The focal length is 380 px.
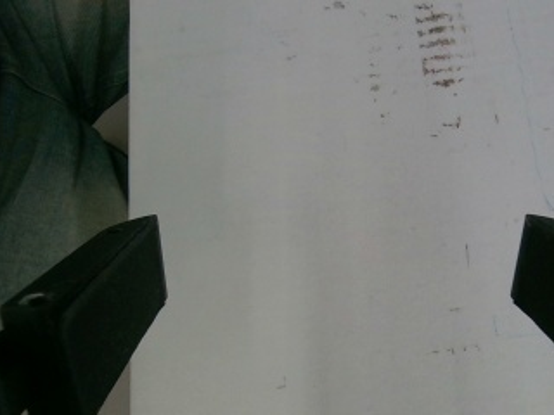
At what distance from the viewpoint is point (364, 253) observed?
26.2cm

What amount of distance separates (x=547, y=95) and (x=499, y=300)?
16.2cm

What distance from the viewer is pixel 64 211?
387mm

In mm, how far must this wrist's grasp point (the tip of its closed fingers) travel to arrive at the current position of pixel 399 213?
169

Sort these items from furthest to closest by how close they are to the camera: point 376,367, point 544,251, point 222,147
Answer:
1. point 222,147
2. point 376,367
3. point 544,251

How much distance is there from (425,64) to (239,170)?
0.537 feet

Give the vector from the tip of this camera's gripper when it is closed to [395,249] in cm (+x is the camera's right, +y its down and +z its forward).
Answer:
(6.7, 2.4, 15.0)

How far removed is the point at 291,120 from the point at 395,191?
9.2cm

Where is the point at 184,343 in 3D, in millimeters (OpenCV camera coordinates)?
(-62, 92, 258)

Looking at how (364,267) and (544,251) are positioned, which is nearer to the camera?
(544,251)

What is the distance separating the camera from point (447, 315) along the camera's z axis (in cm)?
25.2

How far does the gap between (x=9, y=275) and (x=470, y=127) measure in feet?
1.397

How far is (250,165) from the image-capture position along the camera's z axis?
0.275m

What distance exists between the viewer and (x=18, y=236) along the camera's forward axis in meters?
0.372

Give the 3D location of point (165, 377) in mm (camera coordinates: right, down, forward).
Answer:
(-74, 113, 255)

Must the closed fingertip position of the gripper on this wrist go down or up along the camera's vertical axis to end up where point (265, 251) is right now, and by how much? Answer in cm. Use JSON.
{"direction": "down", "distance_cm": 2.5}

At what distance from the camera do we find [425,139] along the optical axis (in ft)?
0.894

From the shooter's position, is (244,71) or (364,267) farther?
(244,71)

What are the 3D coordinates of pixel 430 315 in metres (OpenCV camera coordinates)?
(0.106, 0.075, 0.253)

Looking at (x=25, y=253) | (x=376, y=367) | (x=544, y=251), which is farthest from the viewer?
(x=25, y=253)

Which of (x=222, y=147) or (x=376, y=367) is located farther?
(x=222, y=147)

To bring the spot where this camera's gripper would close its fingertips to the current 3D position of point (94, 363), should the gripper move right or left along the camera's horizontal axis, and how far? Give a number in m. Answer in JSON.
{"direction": "left", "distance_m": 0.049}

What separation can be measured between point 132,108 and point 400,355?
0.261 meters

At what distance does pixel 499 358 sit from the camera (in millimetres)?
246

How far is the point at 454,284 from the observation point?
0.838ft

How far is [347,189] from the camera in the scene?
269mm

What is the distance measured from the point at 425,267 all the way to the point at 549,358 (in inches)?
4.13
